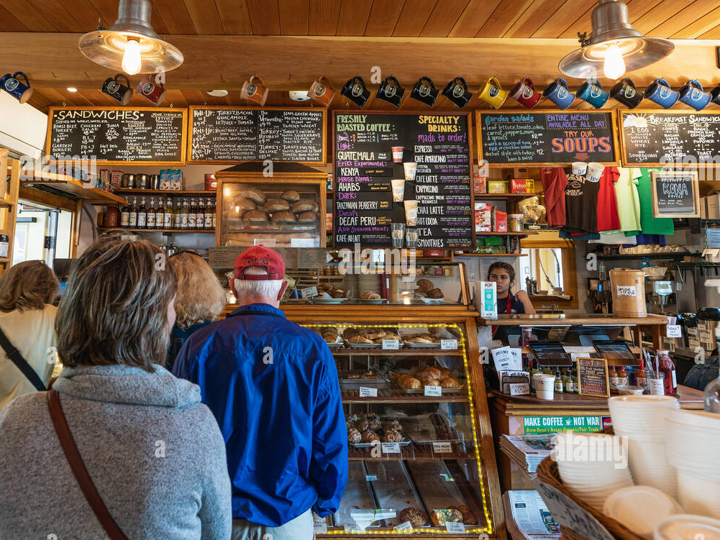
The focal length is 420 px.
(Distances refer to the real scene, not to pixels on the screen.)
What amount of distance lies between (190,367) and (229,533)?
76cm

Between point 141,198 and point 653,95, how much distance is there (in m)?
5.97

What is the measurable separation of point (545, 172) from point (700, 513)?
17.0 feet

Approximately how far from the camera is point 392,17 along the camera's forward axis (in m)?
3.18

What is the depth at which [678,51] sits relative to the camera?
3.46 m

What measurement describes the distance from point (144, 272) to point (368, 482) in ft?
7.81

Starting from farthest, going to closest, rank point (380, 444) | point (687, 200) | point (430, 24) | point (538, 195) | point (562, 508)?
point (538, 195) → point (687, 200) → point (430, 24) → point (380, 444) → point (562, 508)

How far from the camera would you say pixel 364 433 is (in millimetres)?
2643

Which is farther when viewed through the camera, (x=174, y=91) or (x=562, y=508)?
(x=174, y=91)

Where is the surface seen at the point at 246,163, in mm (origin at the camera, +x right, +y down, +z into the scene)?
(-1016, -946, 3927)

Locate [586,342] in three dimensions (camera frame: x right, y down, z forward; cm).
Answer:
(164, 53, 295)

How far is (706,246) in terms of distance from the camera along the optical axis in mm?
5960

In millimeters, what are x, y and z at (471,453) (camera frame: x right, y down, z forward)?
(713, 1173, 2589)

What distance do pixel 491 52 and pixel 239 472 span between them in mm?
3456

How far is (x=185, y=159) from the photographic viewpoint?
3919 millimetres

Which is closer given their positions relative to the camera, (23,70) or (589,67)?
(589,67)

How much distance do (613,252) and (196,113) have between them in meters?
6.41

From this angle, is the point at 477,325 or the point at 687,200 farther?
the point at 687,200

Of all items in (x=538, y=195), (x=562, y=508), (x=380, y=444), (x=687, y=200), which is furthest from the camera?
(x=538, y=195)

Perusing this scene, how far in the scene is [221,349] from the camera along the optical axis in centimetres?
161

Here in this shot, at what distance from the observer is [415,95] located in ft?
10.9

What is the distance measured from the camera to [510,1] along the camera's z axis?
299cm

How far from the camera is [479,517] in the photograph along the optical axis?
244 centimetres
